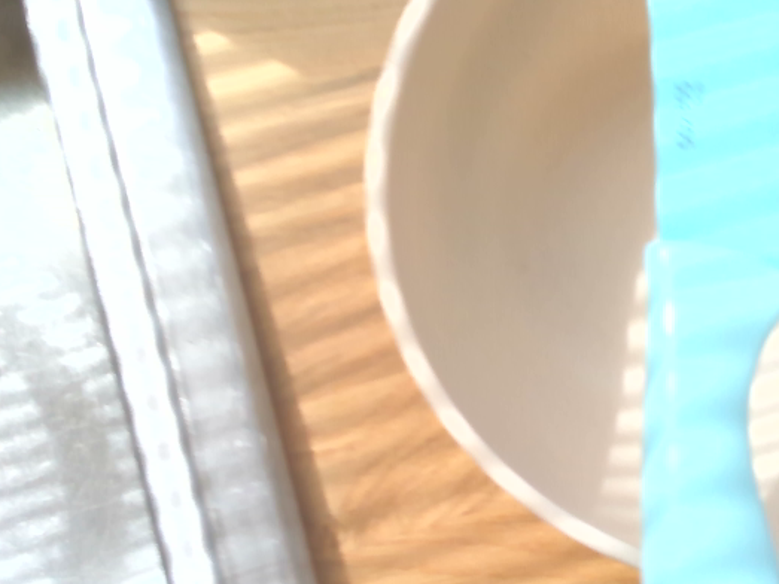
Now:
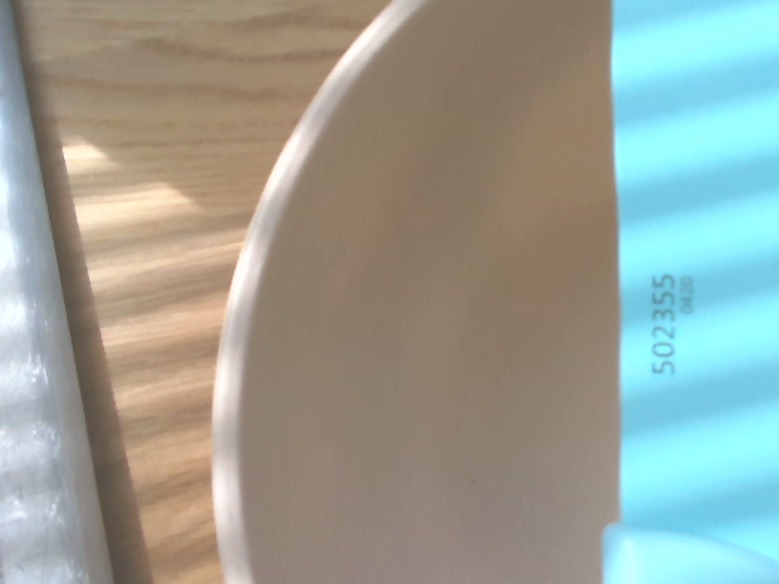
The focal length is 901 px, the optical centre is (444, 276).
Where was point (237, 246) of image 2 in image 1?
[332, 107]
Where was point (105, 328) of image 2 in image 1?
[236, 171]
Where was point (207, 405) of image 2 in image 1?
[317, 227]
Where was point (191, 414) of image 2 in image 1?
[305, 232]
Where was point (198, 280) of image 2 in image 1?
[304, 133]
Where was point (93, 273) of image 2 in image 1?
[224, 130]
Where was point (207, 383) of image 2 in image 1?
[316, 211]
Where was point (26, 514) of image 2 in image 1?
[192, 305]
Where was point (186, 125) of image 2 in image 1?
[289, 14]
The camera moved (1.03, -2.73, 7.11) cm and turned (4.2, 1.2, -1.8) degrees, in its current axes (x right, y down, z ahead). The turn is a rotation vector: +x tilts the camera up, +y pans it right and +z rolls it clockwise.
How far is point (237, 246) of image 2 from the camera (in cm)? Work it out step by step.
In image 1: (332, 107)
Lens distortion: small
With the camera's turn undone = (332, 107) rotated by (-4.2, -1.2, 1.8) degrees = (318, 171)
Disparity in x = 318 - 237 = 81 px
Pixels from centre = 318 - 444 = -126 px
Depth = (focal length * move right - pixels from centre * move ahead) / disparity = (901 * 1.03 - (-126) * 7.11) / 81 = (928.03 - (-895.86)) / 81 = 1823.89 / 81 = 22.5 cm
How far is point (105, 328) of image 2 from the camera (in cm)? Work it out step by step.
In image 1: (236, 171)
Lens distortion: small
With the camera's turn undone = (236, 171) rotated by (-4.2, -1.2, 1.8) degrees = (220, 230)
Disparity in x = 220 - 105 = 115 px
Pixels from centre = 220 - 444 = -224 px
Depth = (focal length * move right - pixels from centre * move ahead) / disparity = (901 * 1.03 - (-224) * 7.11) / 115 = (928.03 - (-1592.64)) / 115 = 2520.67 / 115 = 21.9 cm
